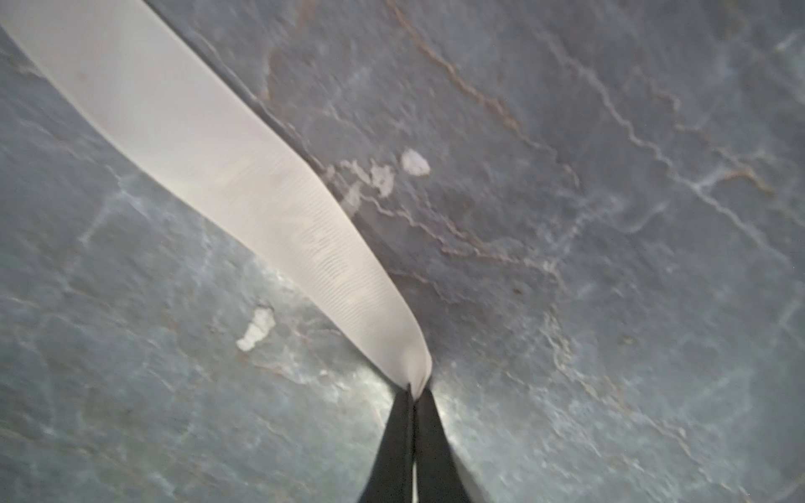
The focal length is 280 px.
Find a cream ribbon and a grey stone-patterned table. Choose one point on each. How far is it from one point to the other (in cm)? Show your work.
Cream ribbon: at (243, 182), depth: about 7.6 cm
Grey stone-patterned table: at (610, 261), depth: about 8.4 cm
Difference across the image: about 10.6 cm
Depth difference = 8.4 - 7.6 = 0.8 cm
Straight-line distance = sqrt(difference across the image^2 + depth difference^2) = sqrt(10.6^2 + 0.8^2) = 10.6 cm
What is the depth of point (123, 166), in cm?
7.5
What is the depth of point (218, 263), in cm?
8.3
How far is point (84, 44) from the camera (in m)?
0.07
